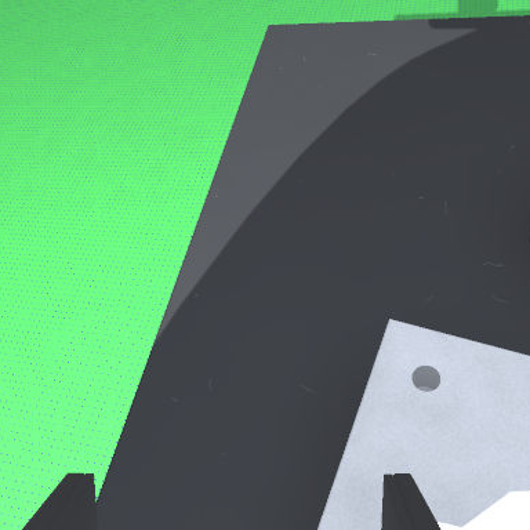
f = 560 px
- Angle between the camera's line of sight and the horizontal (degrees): 53
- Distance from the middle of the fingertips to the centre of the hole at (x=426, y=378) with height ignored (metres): 0.07
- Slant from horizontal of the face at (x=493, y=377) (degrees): 0
